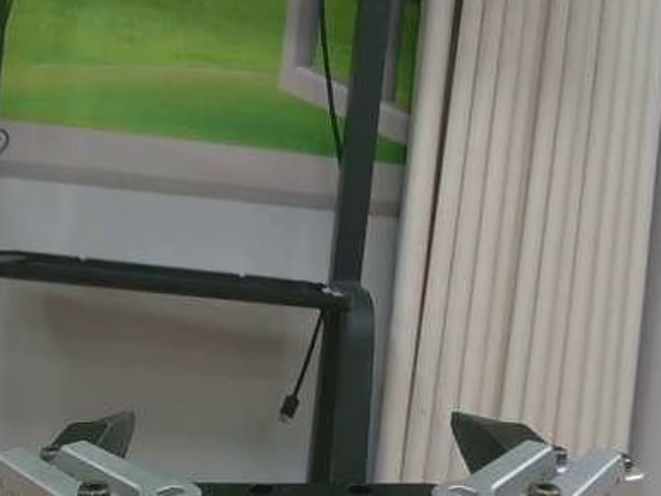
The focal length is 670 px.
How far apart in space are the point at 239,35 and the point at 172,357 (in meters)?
0.500

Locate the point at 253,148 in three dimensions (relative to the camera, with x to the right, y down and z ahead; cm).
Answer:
(-12.0, -15.1, 102.3)

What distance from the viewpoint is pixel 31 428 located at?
966 mm

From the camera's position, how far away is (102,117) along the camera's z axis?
974 mm

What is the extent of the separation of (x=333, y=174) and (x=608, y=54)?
41.5 centimetres

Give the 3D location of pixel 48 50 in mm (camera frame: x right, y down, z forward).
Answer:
(-413, -290, 955)

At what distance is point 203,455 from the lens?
102.3 cm

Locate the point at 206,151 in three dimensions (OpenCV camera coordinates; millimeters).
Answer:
(-188, -145, 1008)

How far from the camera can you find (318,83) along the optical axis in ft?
3.414

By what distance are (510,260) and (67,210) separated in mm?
643

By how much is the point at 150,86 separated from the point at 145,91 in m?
0.011

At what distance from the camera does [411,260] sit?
950 mm

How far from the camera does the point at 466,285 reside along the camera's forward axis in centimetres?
94.3

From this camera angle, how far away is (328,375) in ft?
2.976

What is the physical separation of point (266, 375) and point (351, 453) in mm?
293

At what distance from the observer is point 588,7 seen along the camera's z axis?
972mm

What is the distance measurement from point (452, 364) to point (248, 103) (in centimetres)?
48.5

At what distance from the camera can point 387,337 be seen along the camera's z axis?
96.6 centimetres
